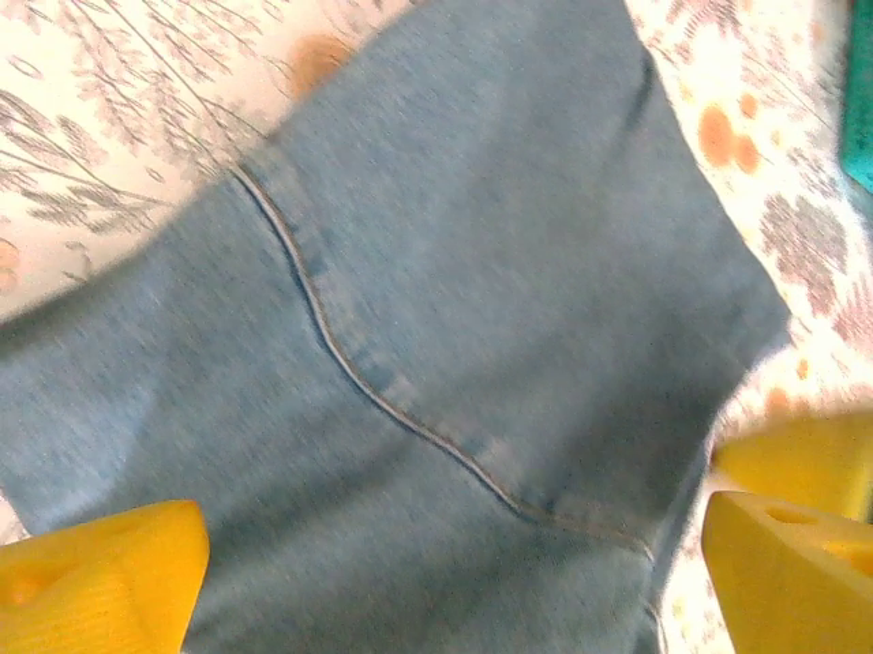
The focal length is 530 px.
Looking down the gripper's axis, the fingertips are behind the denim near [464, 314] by 0.130 m.
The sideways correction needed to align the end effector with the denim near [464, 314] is 0.007 m to the right.
